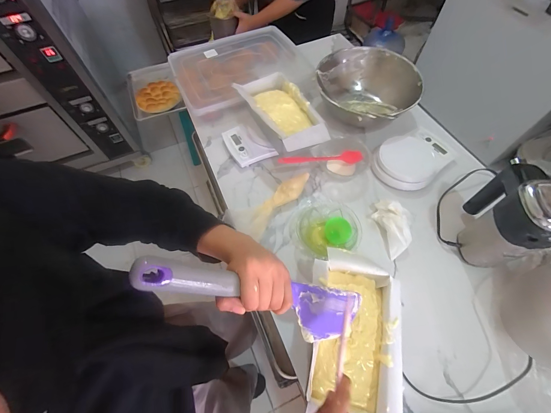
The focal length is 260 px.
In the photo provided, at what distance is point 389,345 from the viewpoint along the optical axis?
0.38 meters

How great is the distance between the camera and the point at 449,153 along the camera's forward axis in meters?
0.62

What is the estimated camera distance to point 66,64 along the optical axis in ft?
3.44

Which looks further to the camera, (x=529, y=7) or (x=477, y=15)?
(x=477, y=15)

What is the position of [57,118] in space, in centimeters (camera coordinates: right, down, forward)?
(-98.4, -39.6, 117.3)

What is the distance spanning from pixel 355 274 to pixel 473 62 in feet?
5.65

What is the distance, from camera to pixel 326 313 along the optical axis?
0.36 metres

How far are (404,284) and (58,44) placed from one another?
4.610 ft

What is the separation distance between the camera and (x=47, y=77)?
105.3cm

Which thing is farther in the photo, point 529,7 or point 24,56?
point 529,7

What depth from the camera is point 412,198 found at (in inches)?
22.63

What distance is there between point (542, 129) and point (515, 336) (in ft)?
4.96

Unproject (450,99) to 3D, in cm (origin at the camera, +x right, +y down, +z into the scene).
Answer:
(113.3, -69.5, 168.3)

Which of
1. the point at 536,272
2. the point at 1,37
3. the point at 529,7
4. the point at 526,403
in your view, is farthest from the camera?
the point at 529,7

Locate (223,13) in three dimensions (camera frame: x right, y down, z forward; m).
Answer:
(-0.203, -0.749, 1.007)

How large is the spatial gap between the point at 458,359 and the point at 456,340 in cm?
2.9

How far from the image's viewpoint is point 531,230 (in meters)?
0.37

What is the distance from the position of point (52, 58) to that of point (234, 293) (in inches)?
51.00

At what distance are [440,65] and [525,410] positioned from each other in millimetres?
1825

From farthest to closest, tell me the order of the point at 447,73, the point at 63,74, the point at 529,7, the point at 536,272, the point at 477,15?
the point at 447,73
the point at 477,15
the point at 529,7
the point at 63,74
the point at 536,272

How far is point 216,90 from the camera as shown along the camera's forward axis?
0.70 m

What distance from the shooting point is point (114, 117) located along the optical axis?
130.0cm

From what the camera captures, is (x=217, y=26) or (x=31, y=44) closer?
(x=31, y=44)
